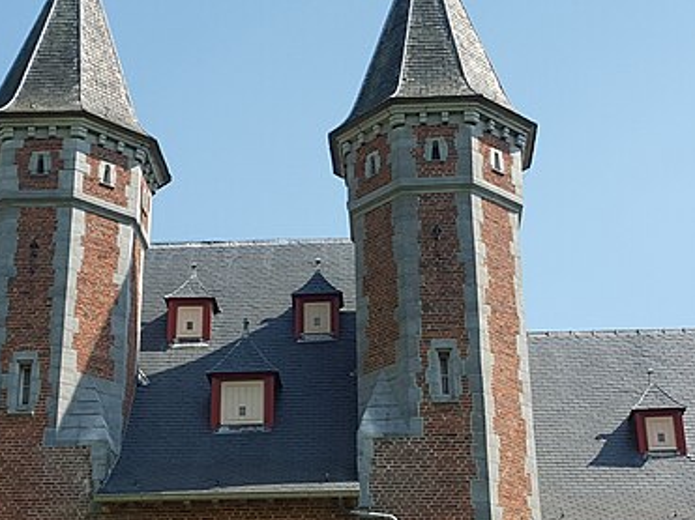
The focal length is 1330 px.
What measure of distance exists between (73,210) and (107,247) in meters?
0.89

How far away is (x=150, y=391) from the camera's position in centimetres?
2355

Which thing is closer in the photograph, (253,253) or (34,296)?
(34,296)

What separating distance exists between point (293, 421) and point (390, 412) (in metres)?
2.06

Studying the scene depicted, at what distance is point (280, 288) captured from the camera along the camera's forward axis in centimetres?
2629

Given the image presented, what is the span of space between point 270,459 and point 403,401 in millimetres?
2376

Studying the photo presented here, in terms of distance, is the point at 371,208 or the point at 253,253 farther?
the point at 253,253

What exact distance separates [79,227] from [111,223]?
2.35 feet

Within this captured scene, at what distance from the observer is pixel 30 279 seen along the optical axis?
22.4m

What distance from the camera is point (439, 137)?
23375 mm

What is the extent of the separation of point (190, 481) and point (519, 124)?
883 centimetres

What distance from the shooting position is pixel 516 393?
21868mm

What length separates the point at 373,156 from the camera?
2378 cm

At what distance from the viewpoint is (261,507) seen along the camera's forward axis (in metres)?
20.9

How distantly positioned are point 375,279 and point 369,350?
124cm

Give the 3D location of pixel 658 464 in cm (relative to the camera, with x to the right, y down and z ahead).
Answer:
(544, 359, 2354)

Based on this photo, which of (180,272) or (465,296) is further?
(180,272)

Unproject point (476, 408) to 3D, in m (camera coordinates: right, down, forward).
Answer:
(2.04, 2.35, 21.09)

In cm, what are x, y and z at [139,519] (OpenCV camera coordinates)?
(-326, 407, 2081)

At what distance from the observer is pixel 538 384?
25.7 m

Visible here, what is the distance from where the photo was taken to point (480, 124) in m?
23.6
